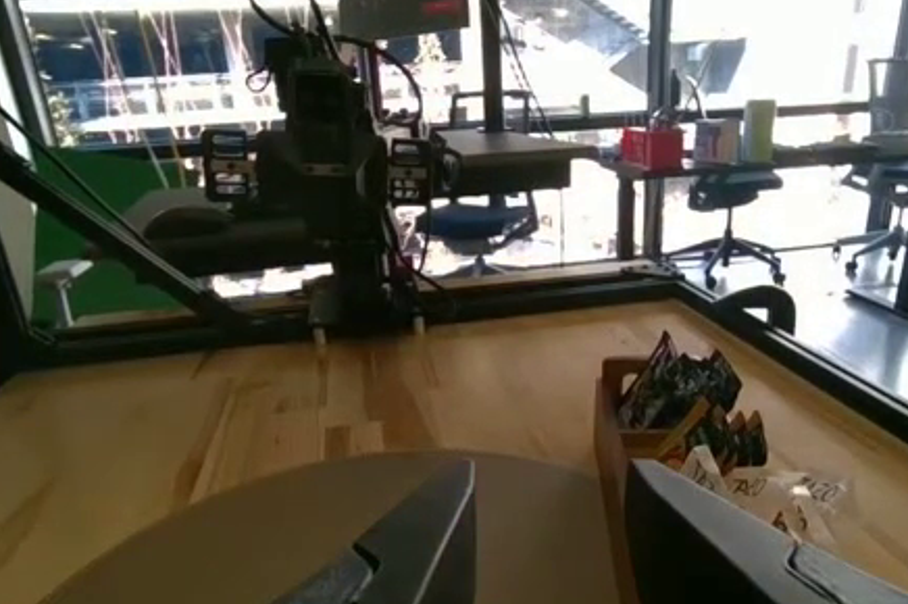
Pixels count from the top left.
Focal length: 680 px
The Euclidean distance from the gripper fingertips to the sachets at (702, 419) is 28.2 cm.
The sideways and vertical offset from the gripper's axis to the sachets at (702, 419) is 10.2 cm right and 10.0 cm down.
